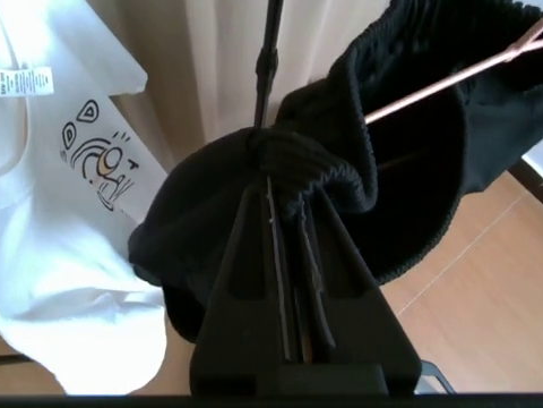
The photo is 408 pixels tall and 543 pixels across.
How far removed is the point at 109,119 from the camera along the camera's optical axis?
1.624ft

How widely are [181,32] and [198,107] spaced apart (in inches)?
9.93

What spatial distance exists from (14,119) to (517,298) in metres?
1.57

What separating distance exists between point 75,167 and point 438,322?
1.25 m

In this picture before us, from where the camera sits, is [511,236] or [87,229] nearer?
[87,229]

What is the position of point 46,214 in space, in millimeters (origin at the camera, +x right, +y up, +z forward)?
(-192, -9, 305)

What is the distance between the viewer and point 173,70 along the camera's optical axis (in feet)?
2.56

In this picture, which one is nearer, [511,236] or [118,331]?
[118,331]

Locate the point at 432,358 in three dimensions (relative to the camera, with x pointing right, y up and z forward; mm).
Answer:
(536, -516, 1247)

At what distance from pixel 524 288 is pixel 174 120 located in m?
1.34

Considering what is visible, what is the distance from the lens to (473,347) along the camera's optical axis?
1.27 metres

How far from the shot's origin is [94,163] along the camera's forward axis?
0.53 metres

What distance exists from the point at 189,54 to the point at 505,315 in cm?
133.7

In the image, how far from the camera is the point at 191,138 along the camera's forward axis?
105.5 cm

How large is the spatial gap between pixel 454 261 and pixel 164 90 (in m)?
1.17

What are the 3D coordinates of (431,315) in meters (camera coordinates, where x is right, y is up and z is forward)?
(0.554, -0.388, 1.302)

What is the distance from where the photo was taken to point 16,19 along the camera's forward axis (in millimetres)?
322

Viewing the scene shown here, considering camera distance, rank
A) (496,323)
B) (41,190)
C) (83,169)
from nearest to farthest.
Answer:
1. (41,190)
2. (83,169)
3. (496,323)

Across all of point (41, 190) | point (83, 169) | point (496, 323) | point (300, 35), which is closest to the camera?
point (41, 190)

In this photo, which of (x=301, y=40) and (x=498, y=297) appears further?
(x=498, y=297)

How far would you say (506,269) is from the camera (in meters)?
1.39

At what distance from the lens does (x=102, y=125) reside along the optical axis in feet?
1.60

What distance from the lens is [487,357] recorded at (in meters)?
1.26
